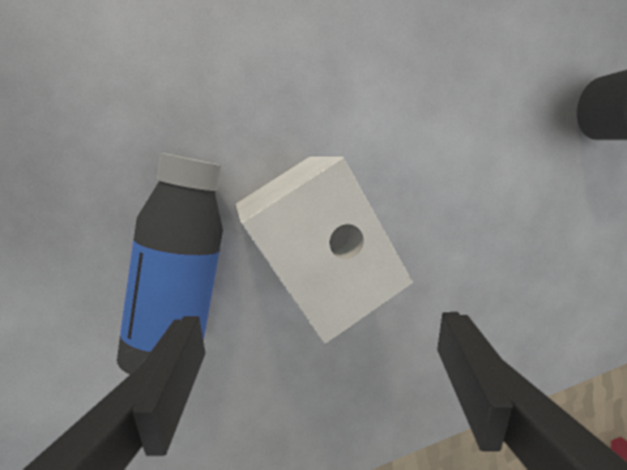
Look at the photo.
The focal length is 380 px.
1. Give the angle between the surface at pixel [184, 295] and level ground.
23°
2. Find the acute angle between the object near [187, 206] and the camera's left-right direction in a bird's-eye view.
78°
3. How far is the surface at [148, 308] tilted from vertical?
69°
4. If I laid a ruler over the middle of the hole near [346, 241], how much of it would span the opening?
1.6 cm
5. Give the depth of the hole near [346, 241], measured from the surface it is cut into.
2.0 cm
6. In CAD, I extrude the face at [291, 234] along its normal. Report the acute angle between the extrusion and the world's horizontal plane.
90°
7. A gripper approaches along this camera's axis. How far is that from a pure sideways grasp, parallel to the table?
73°
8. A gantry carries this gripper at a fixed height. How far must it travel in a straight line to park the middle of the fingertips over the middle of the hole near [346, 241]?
3.0 cm
